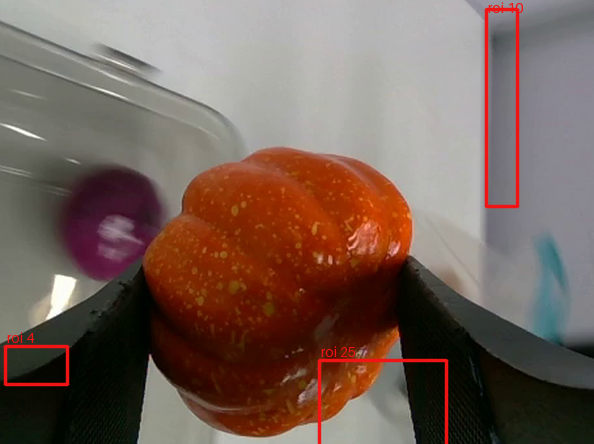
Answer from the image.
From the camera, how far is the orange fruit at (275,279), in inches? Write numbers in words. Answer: Four inches
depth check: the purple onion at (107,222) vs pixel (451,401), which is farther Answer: The purple onion at (107,222)
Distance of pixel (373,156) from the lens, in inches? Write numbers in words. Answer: Twenty-four inches
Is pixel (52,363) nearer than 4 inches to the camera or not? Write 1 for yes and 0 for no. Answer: 1
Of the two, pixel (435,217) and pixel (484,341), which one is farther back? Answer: Pixel (435,217)
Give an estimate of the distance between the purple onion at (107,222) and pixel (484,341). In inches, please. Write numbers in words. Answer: Eleven inches
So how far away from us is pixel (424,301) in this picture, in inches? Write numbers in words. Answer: Four inches
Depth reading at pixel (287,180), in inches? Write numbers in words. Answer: Five inches
